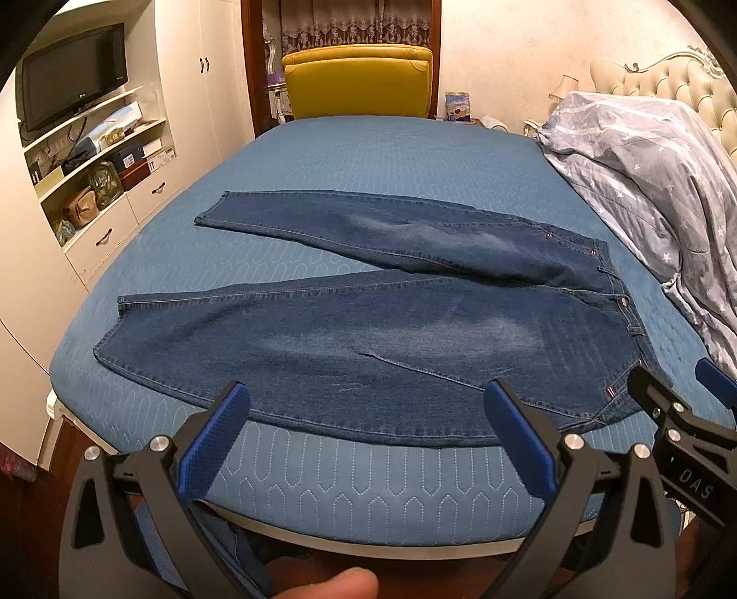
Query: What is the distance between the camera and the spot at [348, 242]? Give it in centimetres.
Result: 47.3 centimetres.
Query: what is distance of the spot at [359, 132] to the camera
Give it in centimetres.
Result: 107.1 centimetres.
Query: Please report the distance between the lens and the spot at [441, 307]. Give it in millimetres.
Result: 377 millimetres.
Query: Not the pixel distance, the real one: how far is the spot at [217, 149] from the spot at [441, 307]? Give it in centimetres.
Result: 225.4 centimetres.
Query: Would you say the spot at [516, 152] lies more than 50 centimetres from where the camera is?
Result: Yes.
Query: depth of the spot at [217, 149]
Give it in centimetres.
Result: 177.8 centimetres.
